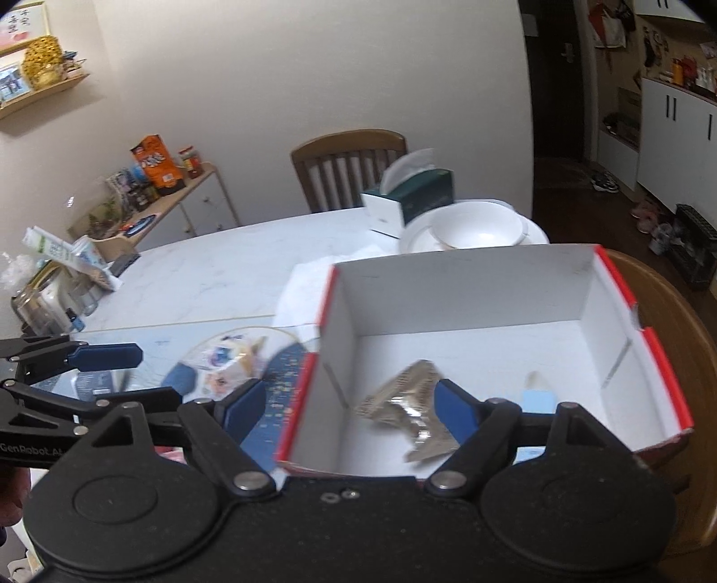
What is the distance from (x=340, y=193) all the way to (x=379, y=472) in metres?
1.184

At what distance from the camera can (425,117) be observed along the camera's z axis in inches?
41.30

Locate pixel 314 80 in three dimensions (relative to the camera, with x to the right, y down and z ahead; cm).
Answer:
(-13.5, -80.7, 99.5)

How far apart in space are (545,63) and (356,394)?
2.936m

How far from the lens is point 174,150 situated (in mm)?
1211

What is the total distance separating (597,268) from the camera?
0.875 feet

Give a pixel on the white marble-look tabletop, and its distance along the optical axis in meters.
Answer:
(215, 269), 0.614 meters

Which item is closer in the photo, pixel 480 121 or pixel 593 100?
pixel 480 121

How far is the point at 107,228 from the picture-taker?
93.9cm

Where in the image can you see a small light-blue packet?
(538, 399)

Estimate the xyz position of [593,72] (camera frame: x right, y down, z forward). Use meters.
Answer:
(1.927, -1.868, 1.623)

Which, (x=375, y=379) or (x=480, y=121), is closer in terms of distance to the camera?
(x=375, y=379)

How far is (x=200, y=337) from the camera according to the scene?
1.543ft

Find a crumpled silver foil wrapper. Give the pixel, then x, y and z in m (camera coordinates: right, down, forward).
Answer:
[399,404], at (0.040, 0.082, 0.270)

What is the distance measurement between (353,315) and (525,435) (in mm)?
299

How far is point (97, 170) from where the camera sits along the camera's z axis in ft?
3.118

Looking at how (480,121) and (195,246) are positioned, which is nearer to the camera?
(195,246)

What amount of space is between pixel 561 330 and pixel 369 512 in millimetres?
367

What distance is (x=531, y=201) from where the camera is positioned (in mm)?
1203

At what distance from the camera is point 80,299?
2.062ft
